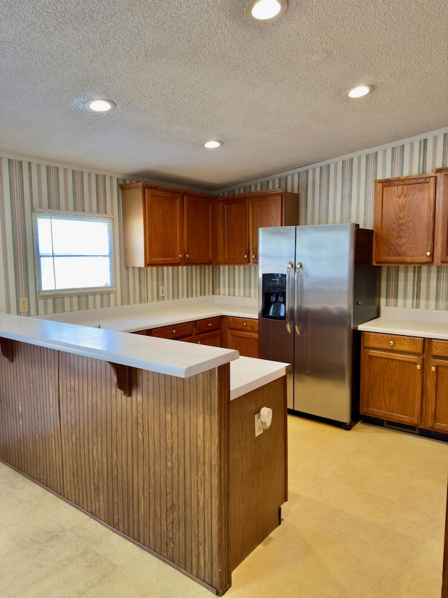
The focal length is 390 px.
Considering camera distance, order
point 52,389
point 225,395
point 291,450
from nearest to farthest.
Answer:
point 225,395, point 52,389, point 291,450

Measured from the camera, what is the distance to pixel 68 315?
3623mm

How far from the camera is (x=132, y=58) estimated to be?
1.90 metres

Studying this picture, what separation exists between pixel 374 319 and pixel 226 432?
246cm

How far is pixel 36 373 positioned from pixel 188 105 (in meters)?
1.91

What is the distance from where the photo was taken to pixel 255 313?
4242 mm

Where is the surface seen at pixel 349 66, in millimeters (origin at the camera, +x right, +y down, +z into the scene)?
(665, -1225, 2078)

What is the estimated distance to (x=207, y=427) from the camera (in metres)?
1.62

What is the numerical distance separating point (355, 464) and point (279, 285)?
5.28 ft

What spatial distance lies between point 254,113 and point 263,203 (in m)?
1.63

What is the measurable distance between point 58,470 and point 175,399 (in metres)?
1.16

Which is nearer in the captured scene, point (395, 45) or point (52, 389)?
point (395, 45)

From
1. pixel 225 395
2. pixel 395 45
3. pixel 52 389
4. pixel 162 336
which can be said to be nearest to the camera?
pixel 225 395

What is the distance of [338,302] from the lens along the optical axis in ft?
10.8

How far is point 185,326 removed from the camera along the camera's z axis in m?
3.93

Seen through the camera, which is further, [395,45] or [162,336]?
[162,336]

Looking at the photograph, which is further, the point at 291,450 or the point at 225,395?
the point at 291,450

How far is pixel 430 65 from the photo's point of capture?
2111 millimetres

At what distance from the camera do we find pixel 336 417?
3.39 meters

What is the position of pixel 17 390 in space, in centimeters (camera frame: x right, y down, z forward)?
(-134, 59, 255)

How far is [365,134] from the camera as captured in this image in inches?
127

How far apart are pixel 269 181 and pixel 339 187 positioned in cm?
89

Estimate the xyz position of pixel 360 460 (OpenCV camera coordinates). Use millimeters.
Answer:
(982, 1156, 2820)
